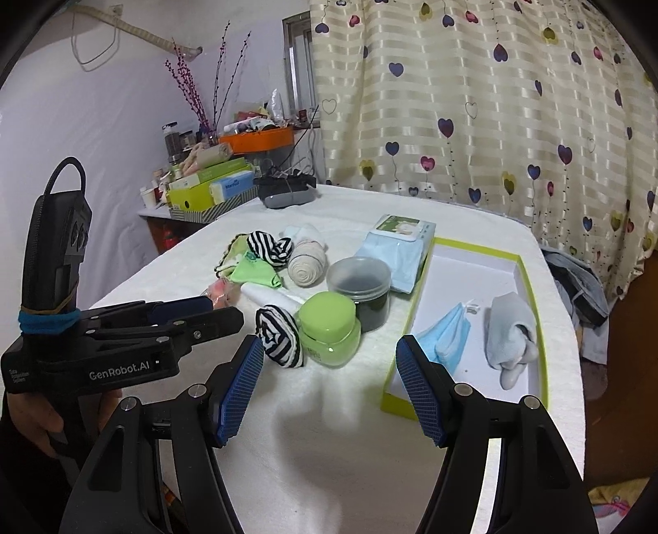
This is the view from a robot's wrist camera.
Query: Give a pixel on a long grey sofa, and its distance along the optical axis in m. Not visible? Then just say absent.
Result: absent
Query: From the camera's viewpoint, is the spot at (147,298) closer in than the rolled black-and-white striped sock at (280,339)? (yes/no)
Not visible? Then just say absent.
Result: No
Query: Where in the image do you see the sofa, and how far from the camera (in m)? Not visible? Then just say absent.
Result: absent
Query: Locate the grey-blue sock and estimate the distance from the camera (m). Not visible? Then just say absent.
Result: (510,333), 0.18 meters
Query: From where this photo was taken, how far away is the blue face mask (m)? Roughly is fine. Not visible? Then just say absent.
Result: 0.22 meters
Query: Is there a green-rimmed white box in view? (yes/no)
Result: Yes
